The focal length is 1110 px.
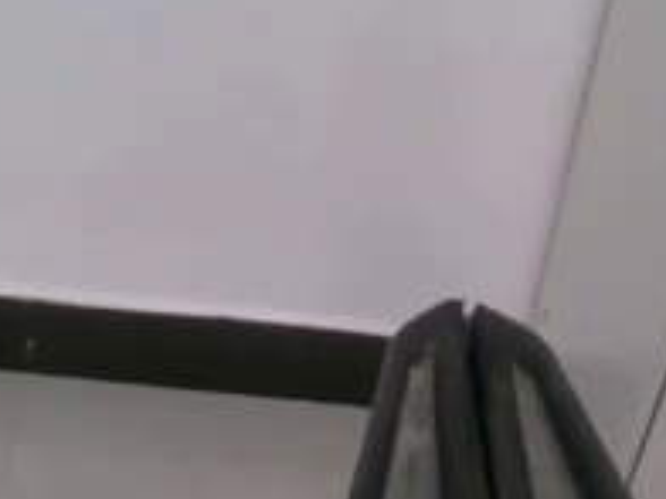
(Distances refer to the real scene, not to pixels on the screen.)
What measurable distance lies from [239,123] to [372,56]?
91 mm

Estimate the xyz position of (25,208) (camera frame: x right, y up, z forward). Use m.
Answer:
(-0.195, 0.024, 0.726)

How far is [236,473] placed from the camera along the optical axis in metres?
0.745

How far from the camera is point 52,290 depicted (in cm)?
75.6

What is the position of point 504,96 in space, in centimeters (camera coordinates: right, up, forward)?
(10.2, 9.0, 67.7)

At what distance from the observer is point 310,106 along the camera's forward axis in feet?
2.249

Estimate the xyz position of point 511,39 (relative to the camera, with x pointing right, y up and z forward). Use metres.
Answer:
(0.103, 0.120, 0.658)

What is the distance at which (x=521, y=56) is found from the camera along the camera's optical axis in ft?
2.179

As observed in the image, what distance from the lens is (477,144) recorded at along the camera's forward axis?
2.277 ft

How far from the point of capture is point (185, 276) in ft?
2.460

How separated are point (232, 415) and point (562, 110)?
0.303 m

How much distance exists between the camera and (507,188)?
2.326 ft

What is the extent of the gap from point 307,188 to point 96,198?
134 millimetres

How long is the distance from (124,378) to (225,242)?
129 millimetres

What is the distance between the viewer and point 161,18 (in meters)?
0.661

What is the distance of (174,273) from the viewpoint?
0.748 meters

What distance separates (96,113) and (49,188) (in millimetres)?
62
